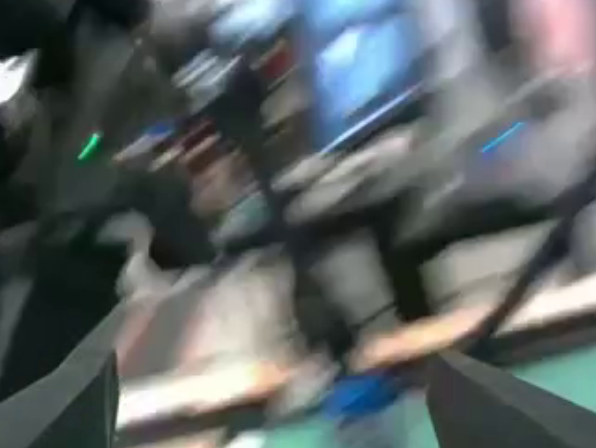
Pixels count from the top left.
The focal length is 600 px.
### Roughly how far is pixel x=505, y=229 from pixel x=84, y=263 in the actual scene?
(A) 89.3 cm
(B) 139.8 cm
A

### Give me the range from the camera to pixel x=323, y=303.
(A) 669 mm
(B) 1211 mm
A

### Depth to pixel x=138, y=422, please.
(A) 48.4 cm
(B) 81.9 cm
B

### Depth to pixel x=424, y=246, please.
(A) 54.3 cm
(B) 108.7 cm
B

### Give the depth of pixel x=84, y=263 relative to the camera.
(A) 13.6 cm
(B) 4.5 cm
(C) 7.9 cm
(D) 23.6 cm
D

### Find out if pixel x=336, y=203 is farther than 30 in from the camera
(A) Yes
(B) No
A

